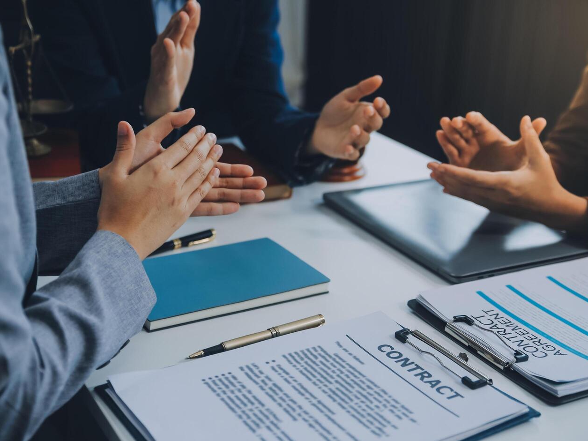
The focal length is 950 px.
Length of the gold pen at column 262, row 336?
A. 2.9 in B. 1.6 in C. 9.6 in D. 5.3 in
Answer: D
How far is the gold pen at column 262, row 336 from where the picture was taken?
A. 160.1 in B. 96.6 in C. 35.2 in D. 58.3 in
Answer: C
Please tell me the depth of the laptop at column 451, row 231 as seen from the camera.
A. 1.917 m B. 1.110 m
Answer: B
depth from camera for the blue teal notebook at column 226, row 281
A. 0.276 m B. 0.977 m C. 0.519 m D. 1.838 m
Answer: B
